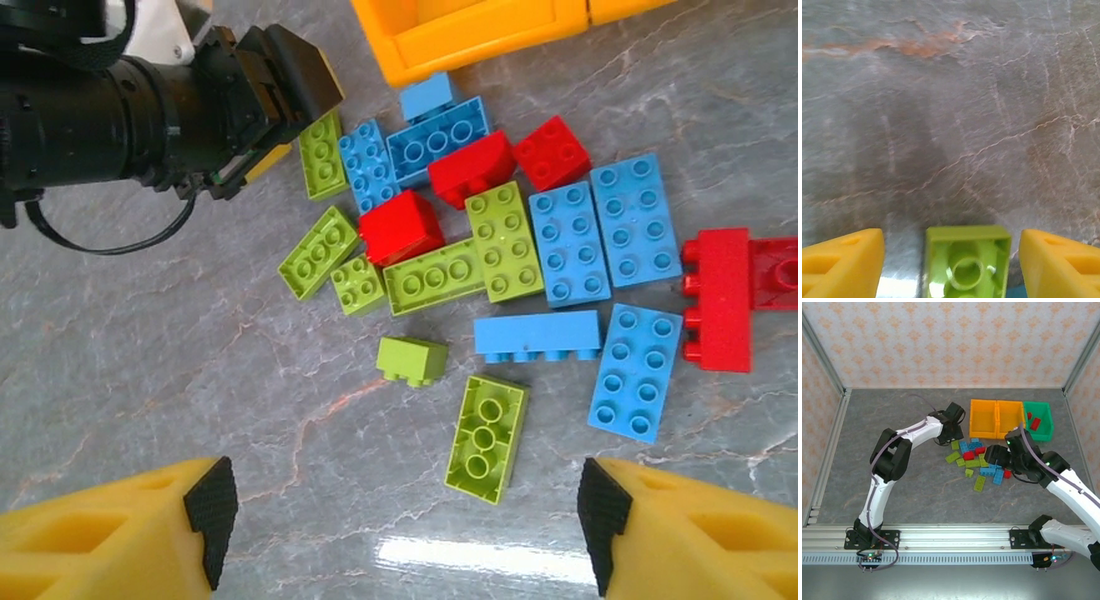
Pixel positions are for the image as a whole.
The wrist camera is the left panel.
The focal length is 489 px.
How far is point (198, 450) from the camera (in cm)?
39.3
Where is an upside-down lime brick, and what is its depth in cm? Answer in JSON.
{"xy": [487, 438], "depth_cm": 27.4}
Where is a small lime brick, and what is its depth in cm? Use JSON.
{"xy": [412, 361], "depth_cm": 28.1}
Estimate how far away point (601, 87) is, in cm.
27.6
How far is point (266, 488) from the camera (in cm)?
35.9
